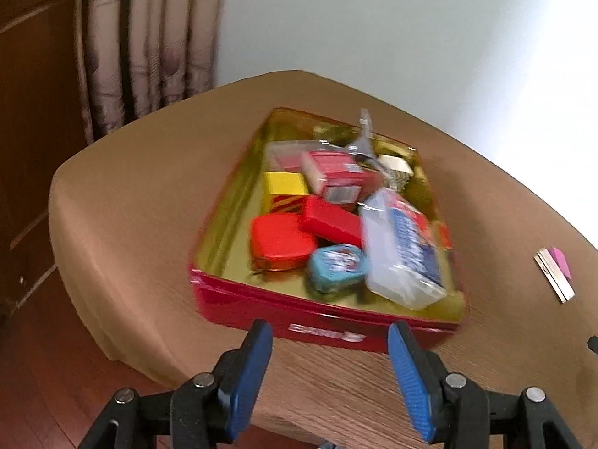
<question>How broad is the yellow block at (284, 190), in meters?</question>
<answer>about 0.039 meters</answer>
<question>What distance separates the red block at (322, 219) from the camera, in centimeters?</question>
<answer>about 22.4 centimeters</answer>
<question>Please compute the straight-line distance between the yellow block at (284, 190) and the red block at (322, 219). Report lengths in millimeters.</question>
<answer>about 42 millimeters</answer>
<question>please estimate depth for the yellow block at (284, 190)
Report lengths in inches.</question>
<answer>about 9.1 inches</answer>
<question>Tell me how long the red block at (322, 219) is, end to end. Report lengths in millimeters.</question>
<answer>about 52 millimeters</answer>
